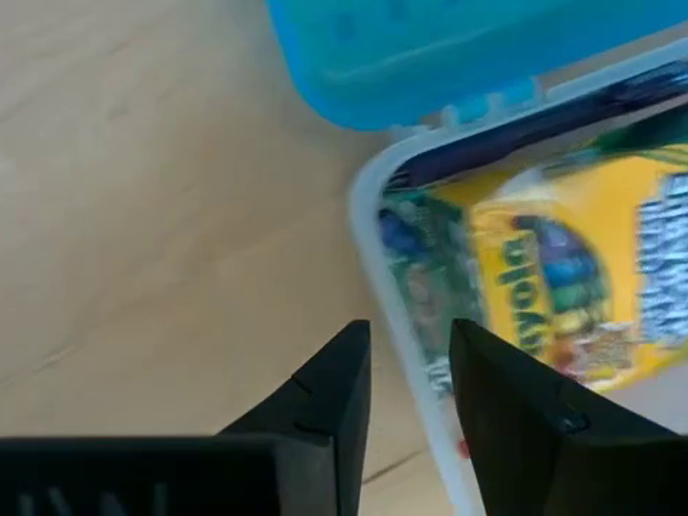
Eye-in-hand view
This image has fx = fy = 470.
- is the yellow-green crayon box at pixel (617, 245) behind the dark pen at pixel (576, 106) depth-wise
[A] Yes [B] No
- [B] No
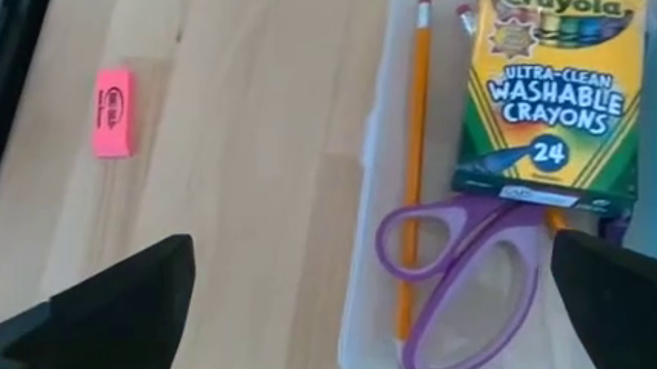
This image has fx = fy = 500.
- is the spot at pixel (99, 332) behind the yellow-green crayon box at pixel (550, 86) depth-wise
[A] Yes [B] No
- [B] No
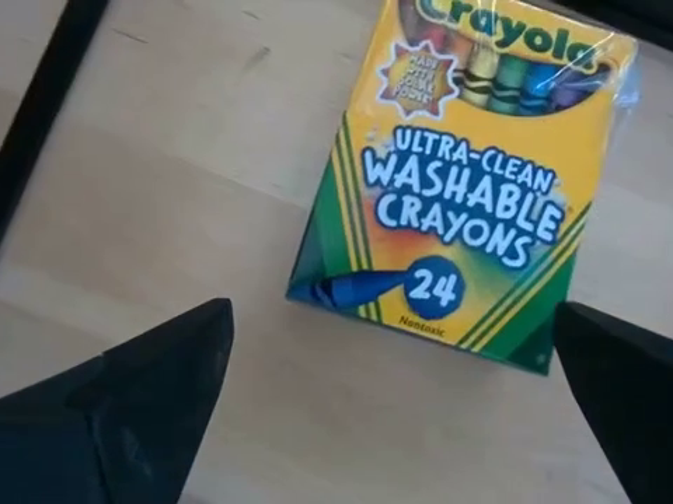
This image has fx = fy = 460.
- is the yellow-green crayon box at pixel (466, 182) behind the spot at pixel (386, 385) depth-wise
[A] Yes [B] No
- [B] No
